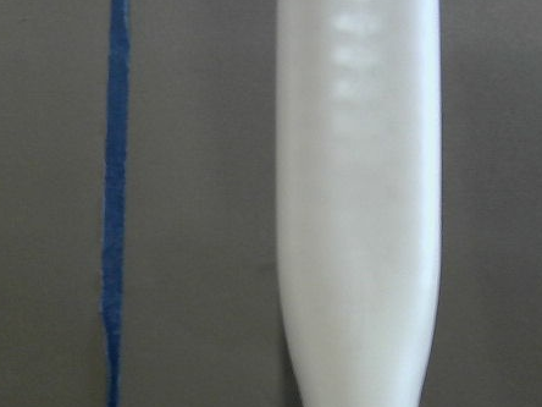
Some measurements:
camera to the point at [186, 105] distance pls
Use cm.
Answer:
25.1 cm
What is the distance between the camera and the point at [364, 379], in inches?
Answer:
5.8 in
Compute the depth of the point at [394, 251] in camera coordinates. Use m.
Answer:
0.154 m
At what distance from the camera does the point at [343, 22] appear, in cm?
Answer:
16.8 cm
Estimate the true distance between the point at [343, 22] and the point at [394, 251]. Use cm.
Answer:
6.9 cm
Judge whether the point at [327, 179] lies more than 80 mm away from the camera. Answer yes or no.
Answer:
yes
